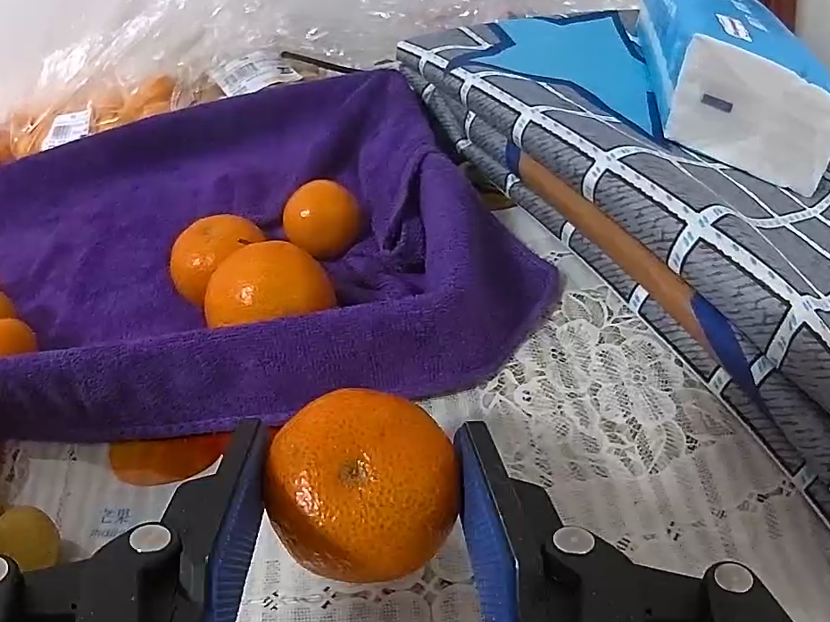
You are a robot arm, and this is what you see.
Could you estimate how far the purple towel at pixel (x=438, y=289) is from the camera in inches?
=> 6.1 inches
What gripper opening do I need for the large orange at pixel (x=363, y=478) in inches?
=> 1.5 inches
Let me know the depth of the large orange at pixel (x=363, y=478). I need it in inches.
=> 3.9 inches
